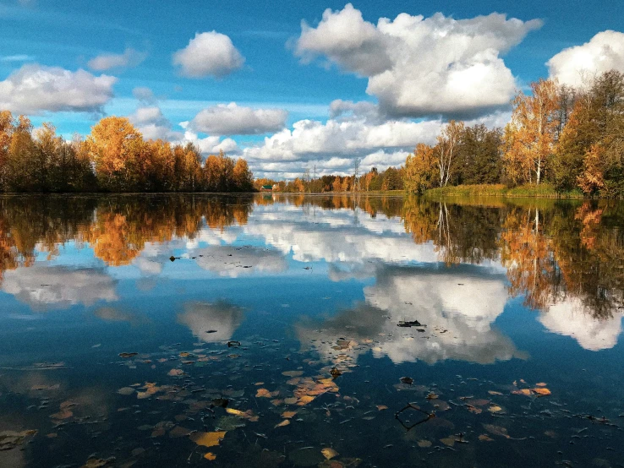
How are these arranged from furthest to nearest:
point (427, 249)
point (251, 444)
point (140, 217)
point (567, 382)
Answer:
1. point (140, 217)
2. point (427, 249)
3. point (567, 382)
4. point (251, 444)

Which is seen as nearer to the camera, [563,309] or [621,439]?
[621,439]

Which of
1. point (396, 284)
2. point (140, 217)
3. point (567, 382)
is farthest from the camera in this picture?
point (140, 217)

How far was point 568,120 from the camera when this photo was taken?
5638cm

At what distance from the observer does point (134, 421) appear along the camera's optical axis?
362 cm

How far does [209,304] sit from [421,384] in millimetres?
4054

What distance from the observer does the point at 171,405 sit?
152 inches

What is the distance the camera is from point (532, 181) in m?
59.2

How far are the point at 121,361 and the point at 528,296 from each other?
22.6 feet

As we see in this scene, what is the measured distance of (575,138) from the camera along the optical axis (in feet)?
164

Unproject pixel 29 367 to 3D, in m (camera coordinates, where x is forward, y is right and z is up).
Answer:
(4.71, -3.12, -1.48)

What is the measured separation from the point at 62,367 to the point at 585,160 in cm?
5294

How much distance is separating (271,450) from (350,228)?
56.3 feet

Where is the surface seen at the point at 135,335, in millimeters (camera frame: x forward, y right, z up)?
(5695, -2352, -1359)

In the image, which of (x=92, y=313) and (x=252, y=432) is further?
(x=92, y=313)

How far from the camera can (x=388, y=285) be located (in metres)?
8.55

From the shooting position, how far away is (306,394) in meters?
4.07

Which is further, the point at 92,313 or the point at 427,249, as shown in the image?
the point at 427,249

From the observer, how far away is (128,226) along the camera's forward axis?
19594 millimetres

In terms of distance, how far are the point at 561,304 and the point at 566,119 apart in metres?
72.0

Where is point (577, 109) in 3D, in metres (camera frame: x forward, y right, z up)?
(54.31, 33.72, 15.87)

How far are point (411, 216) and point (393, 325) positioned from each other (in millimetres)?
22568

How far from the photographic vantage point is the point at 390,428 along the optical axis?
354 cm
